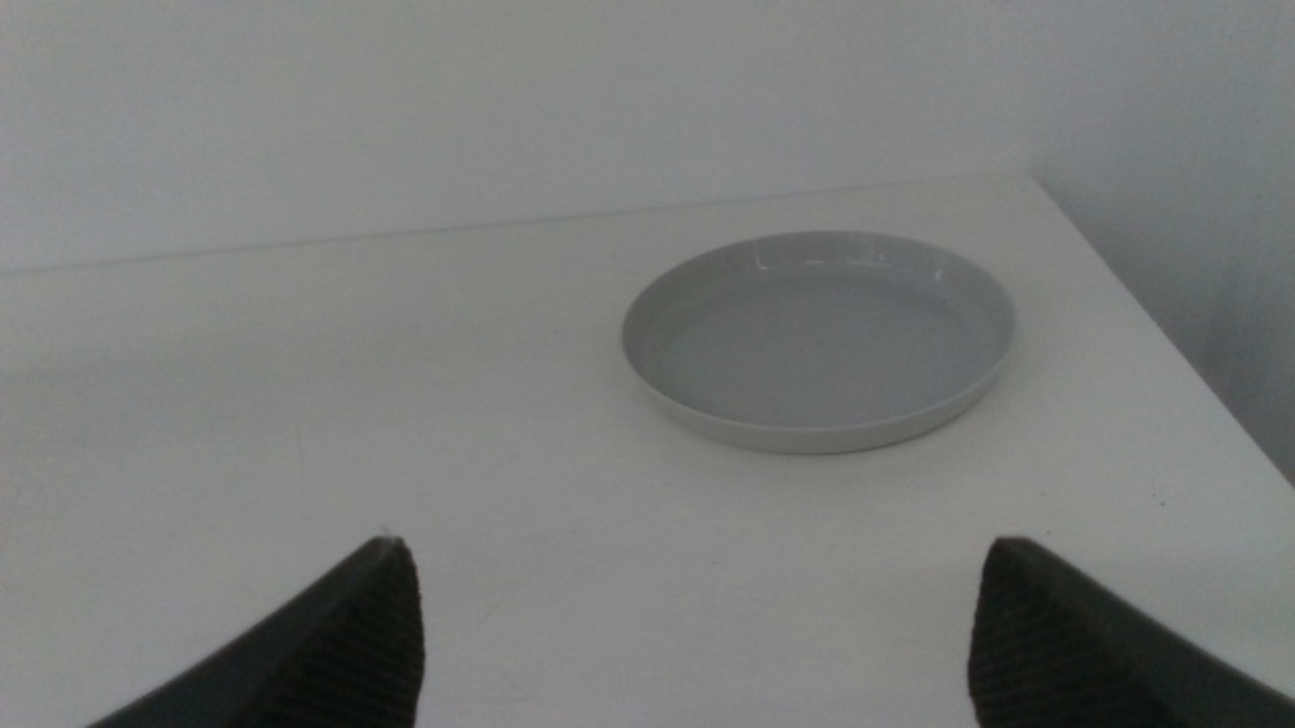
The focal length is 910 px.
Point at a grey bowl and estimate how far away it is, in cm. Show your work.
Pixel: (816, 342)
Edge pixels: (624, 341), (1010, 341)
Apparent size = 1010 - 624 = 386 px
True size ≈ 17.7 cm
Depth = focal length · true size / apparent size = 910 · 17.7 / 386 = 41.7 cm
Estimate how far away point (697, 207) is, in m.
0.618
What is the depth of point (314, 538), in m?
0.375
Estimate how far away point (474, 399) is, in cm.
44.9
